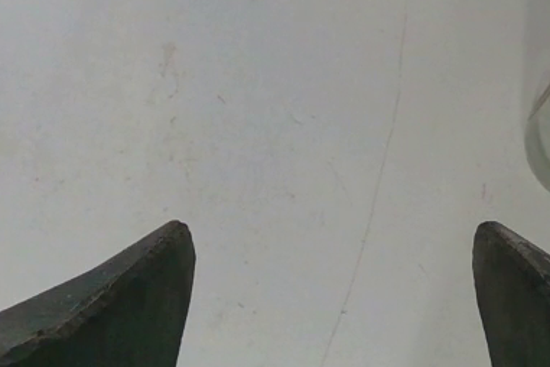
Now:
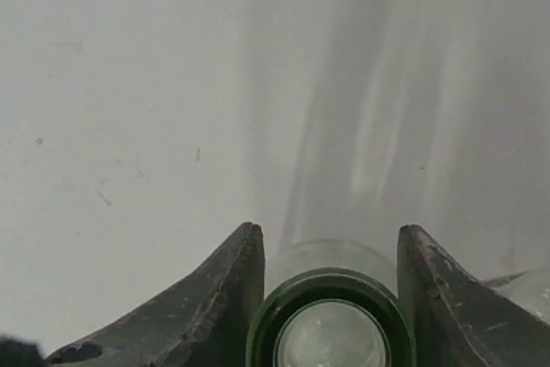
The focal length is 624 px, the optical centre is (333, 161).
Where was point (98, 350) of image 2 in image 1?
on the gripper
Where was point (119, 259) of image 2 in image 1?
out of view
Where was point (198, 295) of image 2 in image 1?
on the gripper
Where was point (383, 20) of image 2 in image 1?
out of view
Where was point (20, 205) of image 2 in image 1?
out of view
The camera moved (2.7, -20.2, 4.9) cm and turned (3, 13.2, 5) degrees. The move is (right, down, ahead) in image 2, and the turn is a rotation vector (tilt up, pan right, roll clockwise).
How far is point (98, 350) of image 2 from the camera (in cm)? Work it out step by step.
Match in image 1: it moves with the camera, so can't triangulate
Estimated depth ≈ 7.6 cm
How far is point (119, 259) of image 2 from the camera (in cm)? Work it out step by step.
Match in image 1: out of view, so can't triangulate
Estimated depth ≈ 39.7 cm
